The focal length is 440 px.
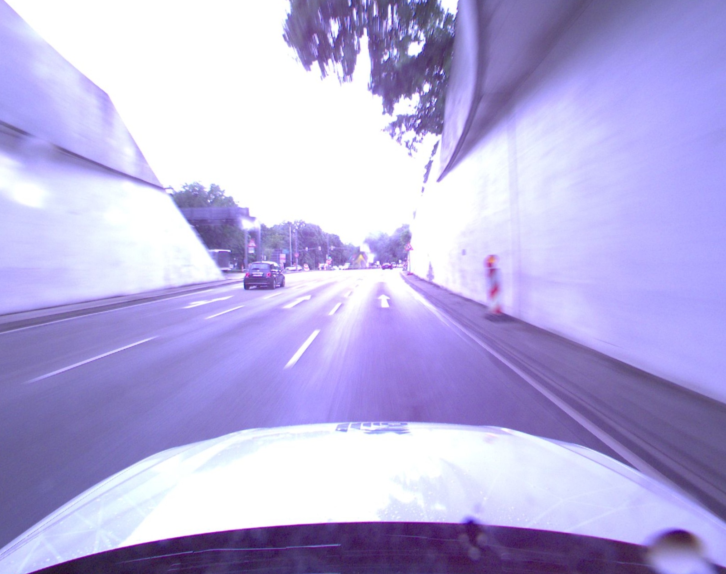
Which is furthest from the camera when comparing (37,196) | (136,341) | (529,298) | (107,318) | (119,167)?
(119,167)

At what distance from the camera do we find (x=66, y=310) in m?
12.3

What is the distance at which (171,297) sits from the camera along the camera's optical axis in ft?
55.4

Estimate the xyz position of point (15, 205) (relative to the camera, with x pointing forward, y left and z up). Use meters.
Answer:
(12.09, 9.60, 2.24)

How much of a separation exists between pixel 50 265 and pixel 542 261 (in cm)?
1393

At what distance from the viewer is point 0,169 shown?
37.7 feet

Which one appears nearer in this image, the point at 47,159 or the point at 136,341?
the point at 136,341

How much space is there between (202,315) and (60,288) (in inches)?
234

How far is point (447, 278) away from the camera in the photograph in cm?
1921

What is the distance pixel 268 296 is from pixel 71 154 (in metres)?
8.18

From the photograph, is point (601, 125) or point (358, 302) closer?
point (601, 125)

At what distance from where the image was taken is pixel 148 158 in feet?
62.5

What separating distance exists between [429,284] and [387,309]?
1013 centimetres

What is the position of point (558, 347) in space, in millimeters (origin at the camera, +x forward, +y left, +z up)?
(6715, -2959, -900)

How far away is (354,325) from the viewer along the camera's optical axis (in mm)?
9947

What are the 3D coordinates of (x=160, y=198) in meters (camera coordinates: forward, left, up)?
(20.71, 9.62, 4.14)

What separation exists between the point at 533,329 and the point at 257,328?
5602 mm

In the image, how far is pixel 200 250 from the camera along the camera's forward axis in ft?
85.2

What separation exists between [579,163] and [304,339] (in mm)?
5488

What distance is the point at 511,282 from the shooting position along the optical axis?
10282mm

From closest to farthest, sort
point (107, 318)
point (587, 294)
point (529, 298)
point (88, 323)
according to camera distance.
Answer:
point (587, 294)
point (529, 298)
point (88, 323)
point (107, 318)

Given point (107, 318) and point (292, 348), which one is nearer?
point (292, 348)

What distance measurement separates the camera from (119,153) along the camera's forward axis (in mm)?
16737
